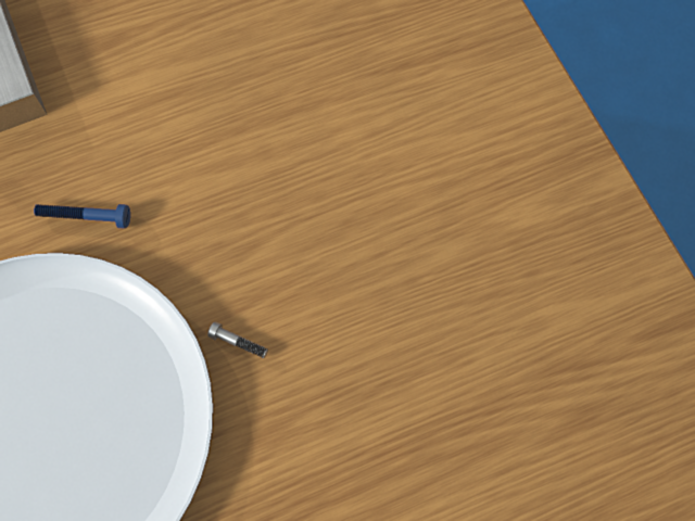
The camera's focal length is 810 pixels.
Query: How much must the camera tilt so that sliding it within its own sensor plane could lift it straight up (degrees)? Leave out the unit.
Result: 68
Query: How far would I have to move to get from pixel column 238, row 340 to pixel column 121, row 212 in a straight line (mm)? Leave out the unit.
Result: 82
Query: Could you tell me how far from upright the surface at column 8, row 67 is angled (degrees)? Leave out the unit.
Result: 90
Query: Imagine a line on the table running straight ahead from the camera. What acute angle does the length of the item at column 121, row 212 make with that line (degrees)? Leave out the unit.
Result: 85
